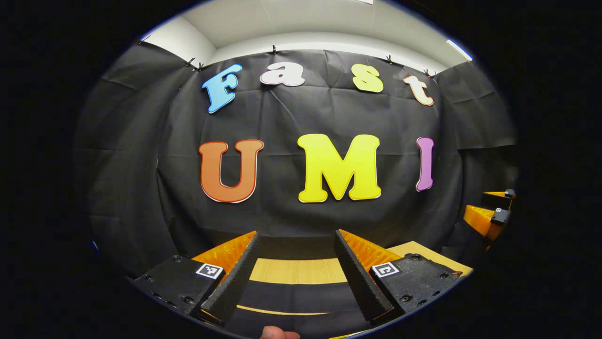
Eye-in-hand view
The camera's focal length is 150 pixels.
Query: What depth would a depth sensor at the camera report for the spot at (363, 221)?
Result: About 21.9 inches.
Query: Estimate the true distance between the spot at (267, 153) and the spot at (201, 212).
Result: About 16.8 inches.
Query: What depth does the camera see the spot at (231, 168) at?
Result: About 21.9 inches.
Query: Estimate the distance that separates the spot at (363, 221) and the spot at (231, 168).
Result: About 23.3 inches.
